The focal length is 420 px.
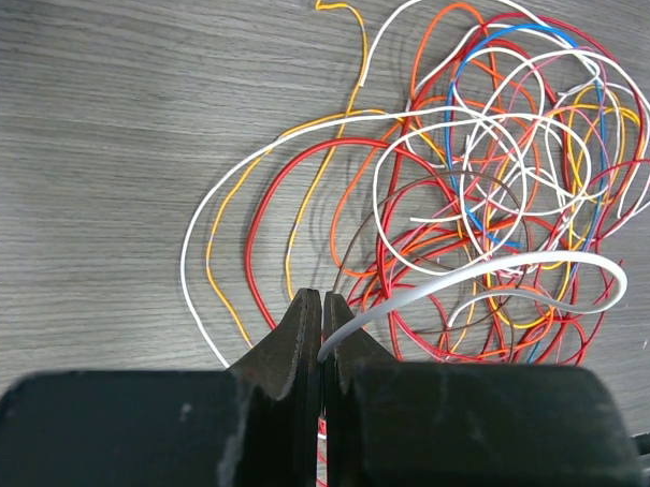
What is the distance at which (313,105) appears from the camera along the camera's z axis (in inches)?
8.44

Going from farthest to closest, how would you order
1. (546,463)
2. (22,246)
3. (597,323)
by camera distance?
1. (597,323)
2. (22,246)
3. (546,463)

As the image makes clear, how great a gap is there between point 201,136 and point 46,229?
78 mm

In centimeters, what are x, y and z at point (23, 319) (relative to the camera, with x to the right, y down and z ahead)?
(-13.4, 3.4, 18.6)

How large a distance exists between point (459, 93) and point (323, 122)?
0.288 feet

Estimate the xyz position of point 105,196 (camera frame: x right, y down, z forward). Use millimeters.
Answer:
(-98, -21, 188)

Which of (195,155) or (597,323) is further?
(597,323)

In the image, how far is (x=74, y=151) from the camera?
18.1 cm

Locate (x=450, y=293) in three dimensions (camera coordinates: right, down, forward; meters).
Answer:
(0.081, 0.032, 0.271)

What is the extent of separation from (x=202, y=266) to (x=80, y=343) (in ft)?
0.217

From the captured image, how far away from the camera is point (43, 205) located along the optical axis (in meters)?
0.180

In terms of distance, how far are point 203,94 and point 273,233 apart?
0.074 metres

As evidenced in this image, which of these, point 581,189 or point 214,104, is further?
point 581,189

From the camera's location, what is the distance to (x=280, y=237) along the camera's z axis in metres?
0.222

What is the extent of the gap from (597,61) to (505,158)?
0.113m

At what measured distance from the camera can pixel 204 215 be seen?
20.6cm

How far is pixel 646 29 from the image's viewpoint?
289mm

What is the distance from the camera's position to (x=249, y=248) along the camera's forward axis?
0.701 ft

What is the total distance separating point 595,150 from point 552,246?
74mm

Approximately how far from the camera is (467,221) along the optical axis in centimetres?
26.1

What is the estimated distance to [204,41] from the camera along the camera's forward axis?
0.625ft

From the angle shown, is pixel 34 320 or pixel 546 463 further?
pixel 34 320

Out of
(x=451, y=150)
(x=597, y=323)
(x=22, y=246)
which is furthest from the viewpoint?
(x=597, y=323)
